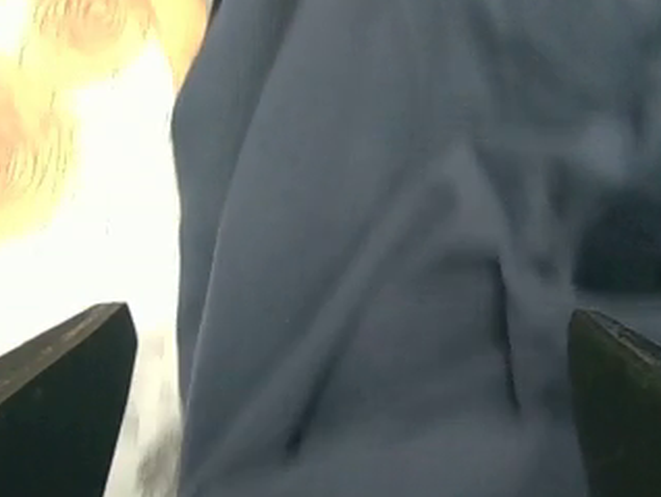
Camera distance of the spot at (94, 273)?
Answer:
About 19.7 centimeters from the camera.
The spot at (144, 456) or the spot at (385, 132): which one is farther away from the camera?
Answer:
The spot at (144, 456) is deeper.
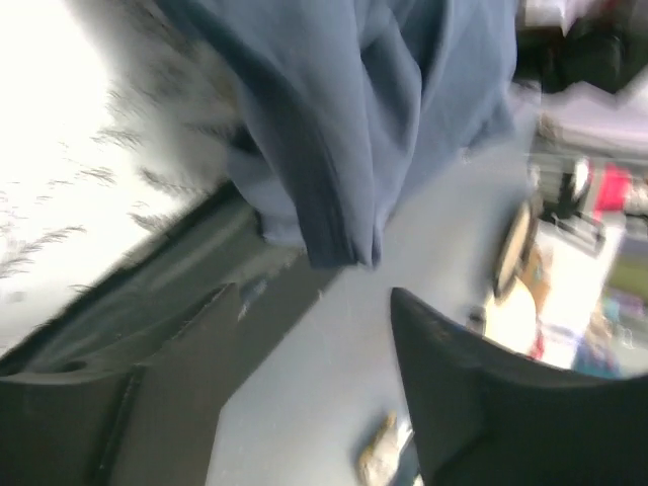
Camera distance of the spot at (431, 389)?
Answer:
About 10.0 centimeters from the camera.
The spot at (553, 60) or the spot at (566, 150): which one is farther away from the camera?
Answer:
The spot at (566, 150) is deeper.
